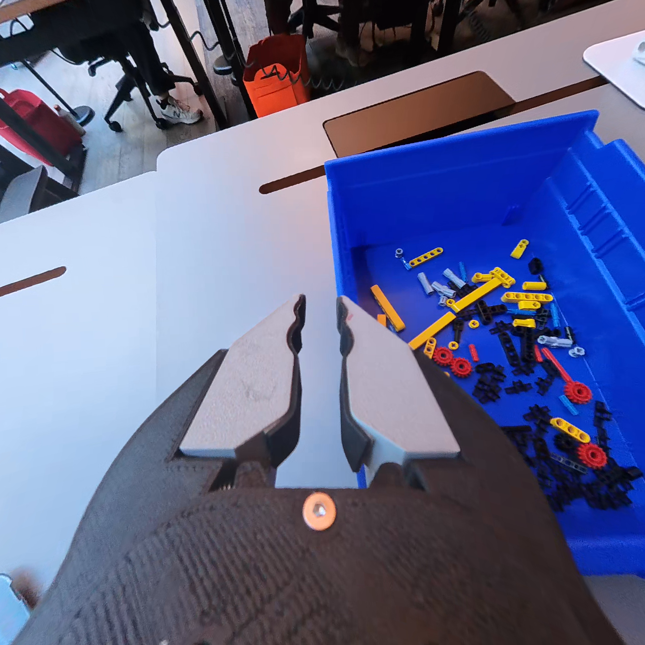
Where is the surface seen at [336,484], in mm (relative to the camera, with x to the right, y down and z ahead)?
(11, 133, 221)

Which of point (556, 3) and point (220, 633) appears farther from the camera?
point (556, 3)

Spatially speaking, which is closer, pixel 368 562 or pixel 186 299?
pixel 368 562

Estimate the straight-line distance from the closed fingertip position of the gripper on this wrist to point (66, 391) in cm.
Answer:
35.8

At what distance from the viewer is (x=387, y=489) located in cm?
5.6

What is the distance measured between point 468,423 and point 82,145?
2.79 m

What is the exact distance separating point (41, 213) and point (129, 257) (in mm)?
246

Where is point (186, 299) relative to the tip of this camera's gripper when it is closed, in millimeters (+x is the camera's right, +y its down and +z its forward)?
(-160, -12, 167)

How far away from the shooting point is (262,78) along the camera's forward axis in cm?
134.9

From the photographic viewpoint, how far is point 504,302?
25.6 centimetres

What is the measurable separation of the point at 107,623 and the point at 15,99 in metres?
2.93

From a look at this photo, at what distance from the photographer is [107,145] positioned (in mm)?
1858

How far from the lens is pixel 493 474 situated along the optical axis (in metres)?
0.06

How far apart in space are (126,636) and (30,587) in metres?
0.36

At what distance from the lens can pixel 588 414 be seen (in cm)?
20.9

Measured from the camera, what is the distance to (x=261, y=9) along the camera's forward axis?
2.27 meters

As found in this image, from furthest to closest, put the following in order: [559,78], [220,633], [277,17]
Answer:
[277,17] → [559,78] → [220,633]

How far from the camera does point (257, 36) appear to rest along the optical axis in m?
2.12

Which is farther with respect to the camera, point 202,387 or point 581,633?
point 202,387

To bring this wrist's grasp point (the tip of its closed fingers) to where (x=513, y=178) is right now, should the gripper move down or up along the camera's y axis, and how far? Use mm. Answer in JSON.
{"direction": "up", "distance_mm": 115}

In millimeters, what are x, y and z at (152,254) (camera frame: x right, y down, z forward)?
(-246, -98, 391)

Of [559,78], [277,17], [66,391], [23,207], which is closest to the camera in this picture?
[66,391]

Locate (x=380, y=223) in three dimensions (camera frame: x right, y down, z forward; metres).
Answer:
(0.060, -0.102, 0.278)

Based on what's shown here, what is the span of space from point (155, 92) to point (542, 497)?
2332 mm

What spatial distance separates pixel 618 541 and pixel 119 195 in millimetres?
683

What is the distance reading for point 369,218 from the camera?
0.896ft

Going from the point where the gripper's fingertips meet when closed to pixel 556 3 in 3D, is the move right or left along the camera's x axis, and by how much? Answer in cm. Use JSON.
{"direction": "right", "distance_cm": 134.5}
